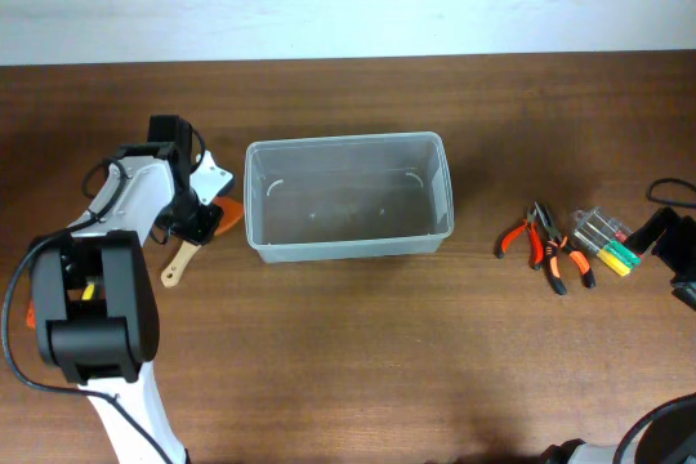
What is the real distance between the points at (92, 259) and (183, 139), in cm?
30.3
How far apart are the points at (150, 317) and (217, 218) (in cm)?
34.1
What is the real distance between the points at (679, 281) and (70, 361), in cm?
69.0
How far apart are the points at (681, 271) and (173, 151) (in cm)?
63.2
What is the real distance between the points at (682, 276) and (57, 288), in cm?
69.0
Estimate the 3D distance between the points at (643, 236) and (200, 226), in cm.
60.5
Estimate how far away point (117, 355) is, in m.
0.526
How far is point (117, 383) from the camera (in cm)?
55.4
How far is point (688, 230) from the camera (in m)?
0.719
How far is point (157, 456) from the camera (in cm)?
63.1
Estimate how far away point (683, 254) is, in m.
0.708
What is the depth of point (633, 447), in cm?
56.5
